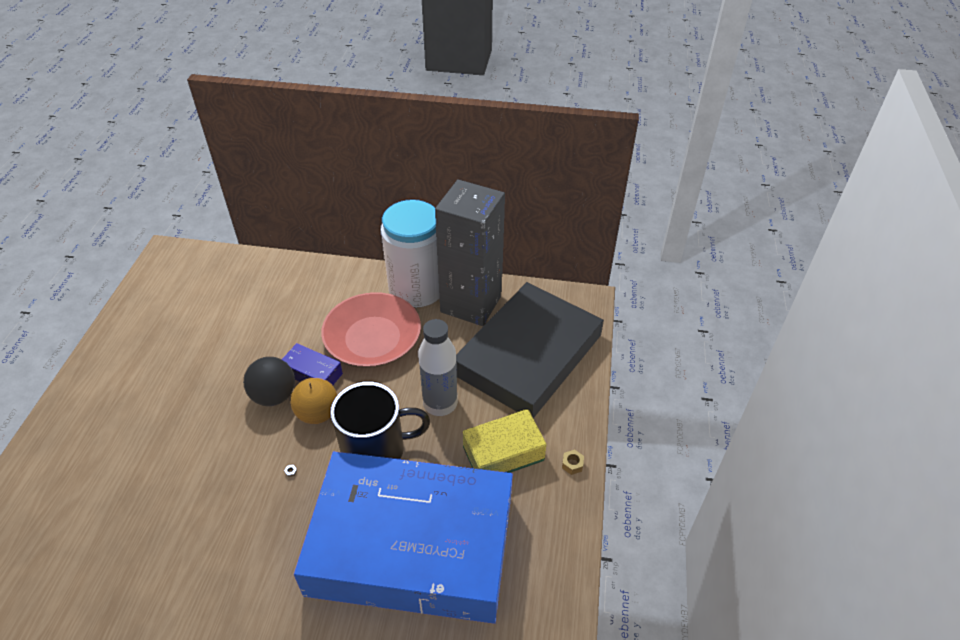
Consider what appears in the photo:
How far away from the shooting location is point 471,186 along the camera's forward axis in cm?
101.0

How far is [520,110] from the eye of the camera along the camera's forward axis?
1.251 m

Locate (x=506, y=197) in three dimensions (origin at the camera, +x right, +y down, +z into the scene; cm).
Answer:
(5.0, -22.9, 139.0)

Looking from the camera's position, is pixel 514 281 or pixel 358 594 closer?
pixel 358 594

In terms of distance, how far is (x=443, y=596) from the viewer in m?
0.774

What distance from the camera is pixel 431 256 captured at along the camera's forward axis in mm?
1062

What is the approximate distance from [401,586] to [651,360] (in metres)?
1.456

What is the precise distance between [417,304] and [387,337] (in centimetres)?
7.3

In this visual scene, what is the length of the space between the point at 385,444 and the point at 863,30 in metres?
3.524

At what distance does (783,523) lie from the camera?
106.7 centimetres

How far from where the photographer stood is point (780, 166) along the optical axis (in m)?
2.736

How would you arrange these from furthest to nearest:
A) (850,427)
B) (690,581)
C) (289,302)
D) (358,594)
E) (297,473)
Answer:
1. (690,581)
2. (289,302)
3. (297,473)
4. (850,427)
5. (358,594)

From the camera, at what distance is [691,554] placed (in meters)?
1.655

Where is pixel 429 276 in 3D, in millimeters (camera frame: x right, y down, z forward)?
(-74, -64, 1087)

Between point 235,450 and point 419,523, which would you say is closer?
point 419,523

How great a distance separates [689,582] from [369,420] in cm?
100.5

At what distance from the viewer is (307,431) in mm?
979
